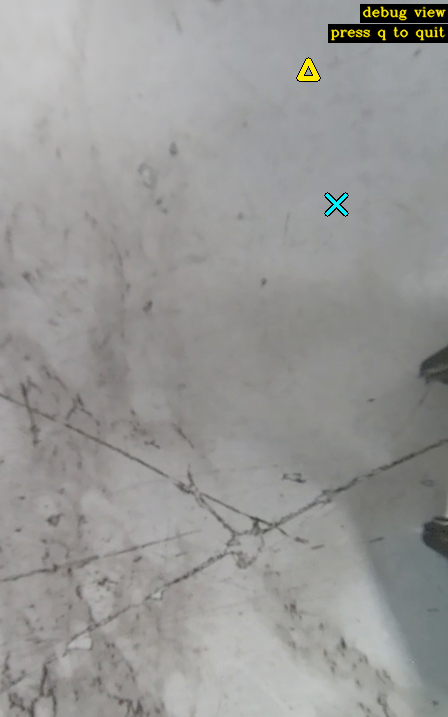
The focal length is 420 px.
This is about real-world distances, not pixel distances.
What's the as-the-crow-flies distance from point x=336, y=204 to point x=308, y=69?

About 1.0 inches apart.

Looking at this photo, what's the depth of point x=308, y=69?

4.0 inches or so.

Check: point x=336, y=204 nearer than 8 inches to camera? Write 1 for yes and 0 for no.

1

